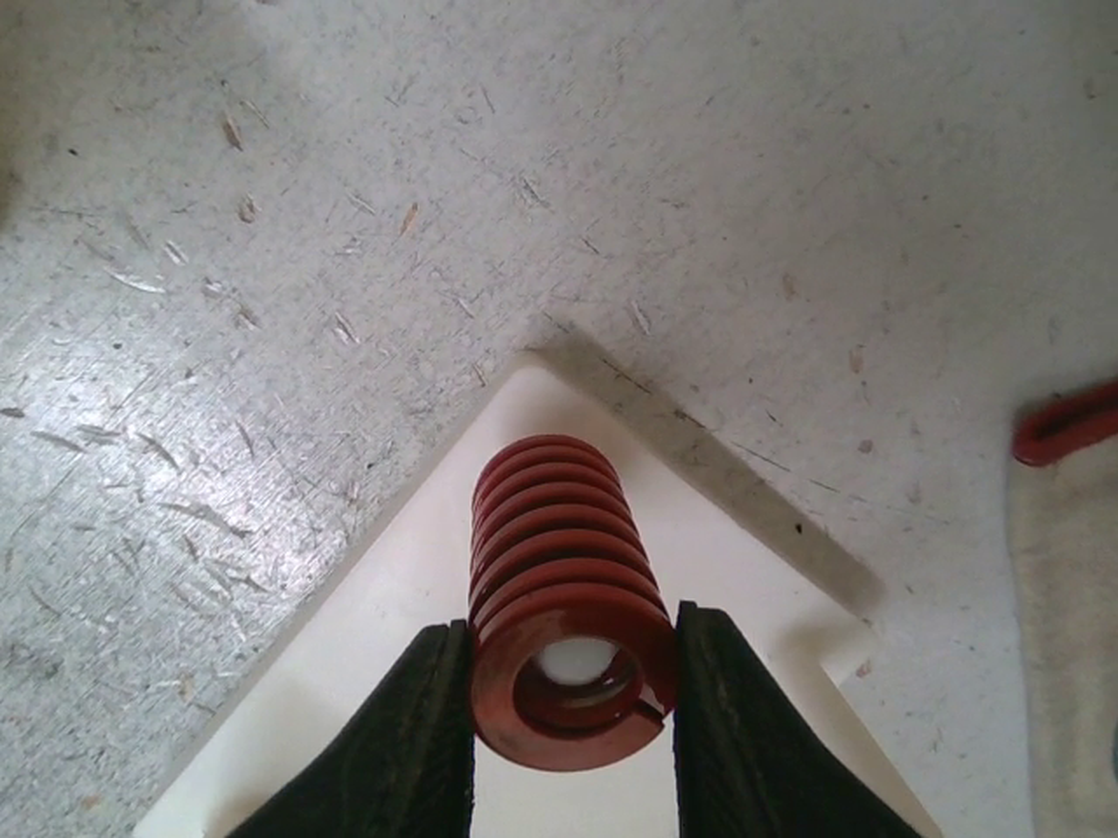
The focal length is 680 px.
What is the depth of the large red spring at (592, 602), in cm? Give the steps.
True size ≈ 2.7 cm
Endpoints: (470, 605), (660, 601)
Size in the image = √((660 − 470)² + (605 − 601)²) = 190 px
Depth = focal length × true size ÷ size in the image = 680 × 2.7 ÷ 190 = 9.7 cm
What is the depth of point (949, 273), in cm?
15.9
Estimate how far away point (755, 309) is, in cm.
15.7
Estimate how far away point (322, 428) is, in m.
0.155
